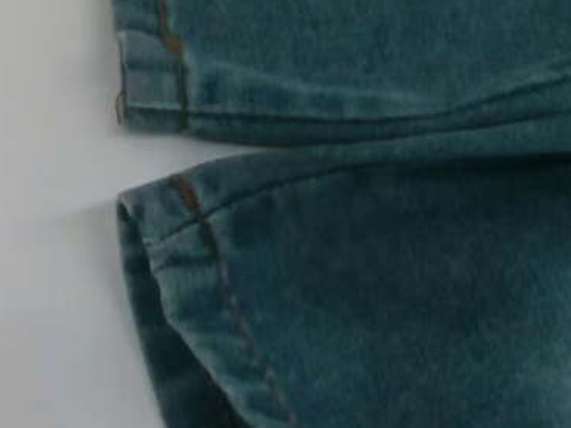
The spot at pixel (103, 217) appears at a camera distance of 25.6 cm.
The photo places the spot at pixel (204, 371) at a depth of 24.0 cm.
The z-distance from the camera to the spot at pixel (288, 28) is 27.2 cm.
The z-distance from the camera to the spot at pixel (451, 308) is 24.2 cm.
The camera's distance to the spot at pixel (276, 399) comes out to 23.7 cm.
